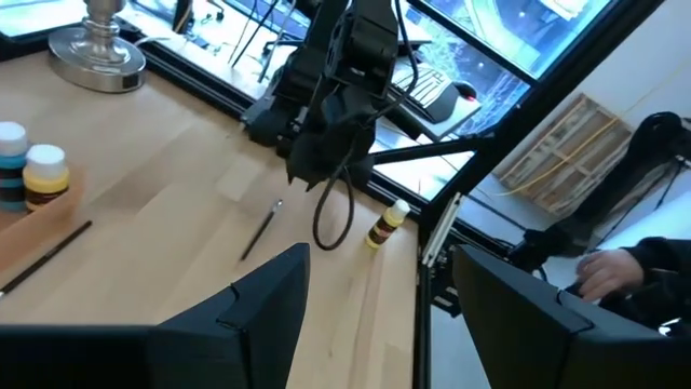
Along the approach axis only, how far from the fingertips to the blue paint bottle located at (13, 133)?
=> roughly 0.225 metres
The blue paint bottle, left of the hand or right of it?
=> left
